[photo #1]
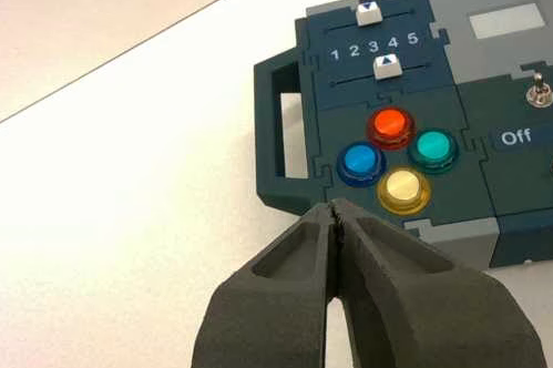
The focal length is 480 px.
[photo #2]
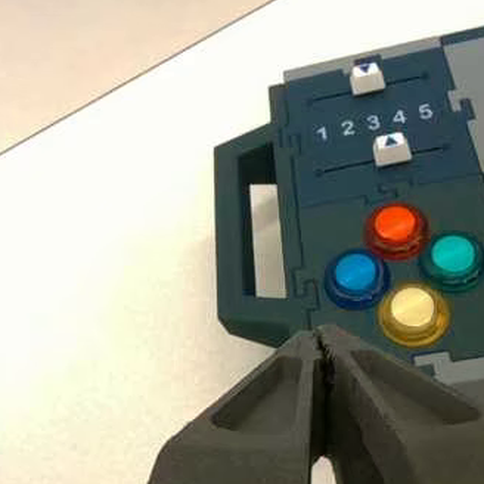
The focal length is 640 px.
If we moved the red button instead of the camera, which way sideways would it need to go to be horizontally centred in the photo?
left
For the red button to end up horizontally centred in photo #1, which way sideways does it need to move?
left
